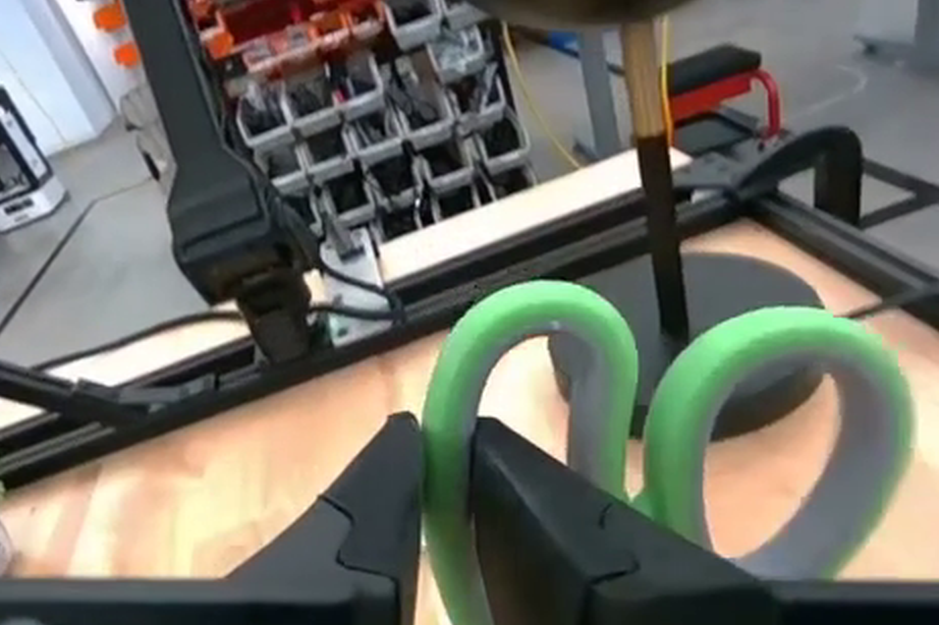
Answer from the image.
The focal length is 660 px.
1. With respect to the gripper, is the green-handled scissors located on the left or on the right?
right
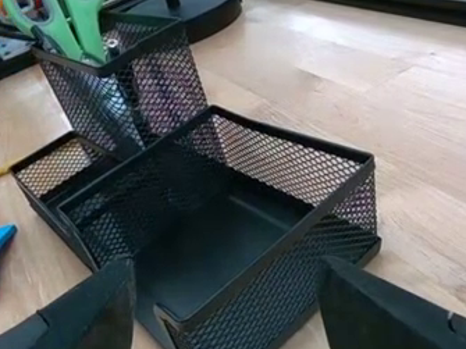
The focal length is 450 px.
2. With respect to the gripper, is the organizer seen at column 130, row 99 located on the left or on the right?
left
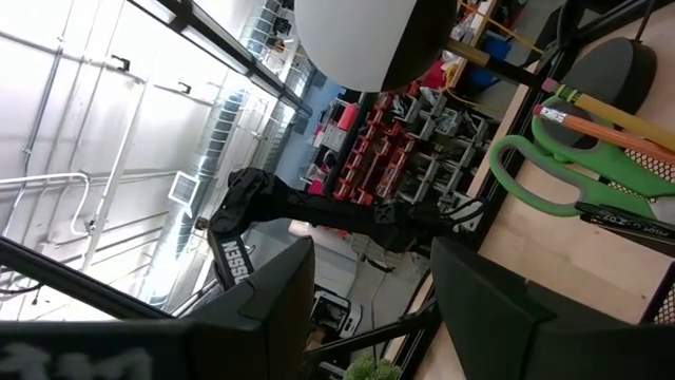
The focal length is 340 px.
3. With respect to the gripper, is the scissors located on the left or on the right?
right
